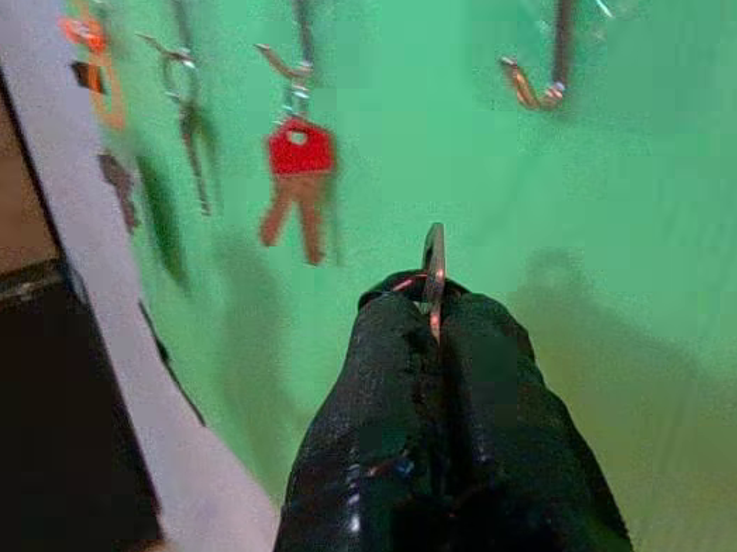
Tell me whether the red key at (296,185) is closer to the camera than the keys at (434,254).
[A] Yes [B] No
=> B
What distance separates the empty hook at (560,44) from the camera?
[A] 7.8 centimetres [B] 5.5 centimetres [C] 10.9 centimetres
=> C
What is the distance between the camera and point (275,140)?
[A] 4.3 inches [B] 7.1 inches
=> B
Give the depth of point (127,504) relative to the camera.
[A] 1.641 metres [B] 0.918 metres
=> B
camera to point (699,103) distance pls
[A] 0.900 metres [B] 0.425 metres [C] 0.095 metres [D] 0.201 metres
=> C
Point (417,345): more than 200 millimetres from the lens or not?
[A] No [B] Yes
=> A
